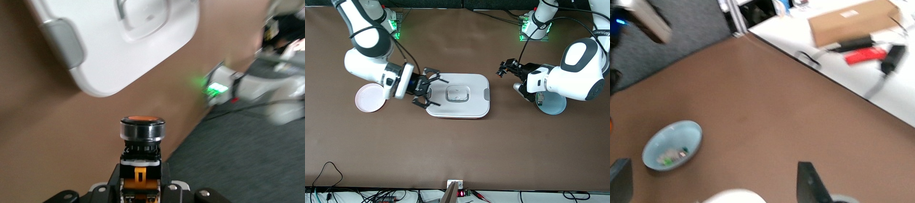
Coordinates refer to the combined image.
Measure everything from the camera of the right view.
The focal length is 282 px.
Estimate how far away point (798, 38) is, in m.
1.168
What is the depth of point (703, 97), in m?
1.034
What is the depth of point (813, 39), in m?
1.074
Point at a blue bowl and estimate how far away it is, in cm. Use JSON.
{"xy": [673, 146], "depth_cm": 81.8}
